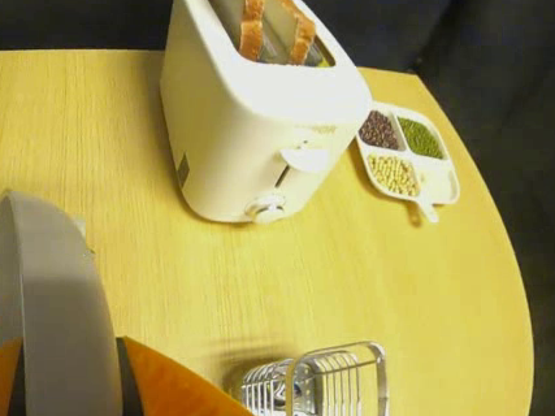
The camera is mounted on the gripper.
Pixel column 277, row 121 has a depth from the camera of 11 inches.
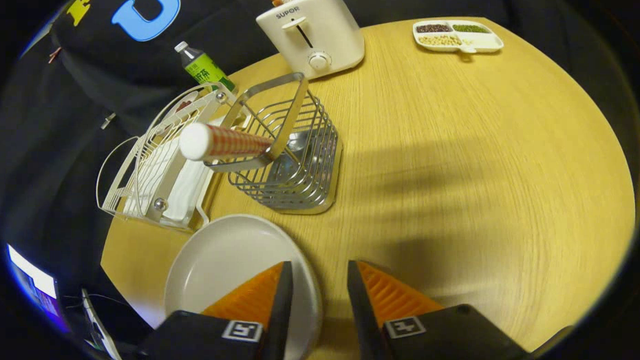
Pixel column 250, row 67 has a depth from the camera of 22 inches.
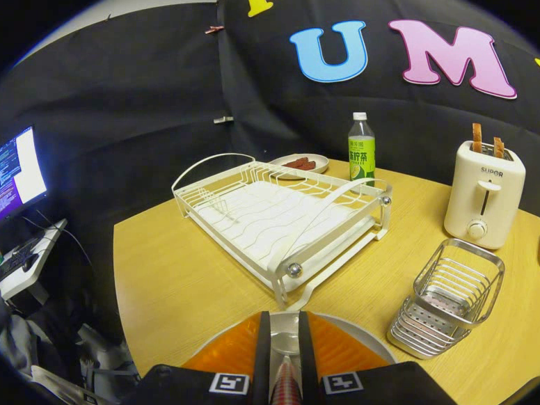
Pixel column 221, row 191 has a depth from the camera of 25 inches.
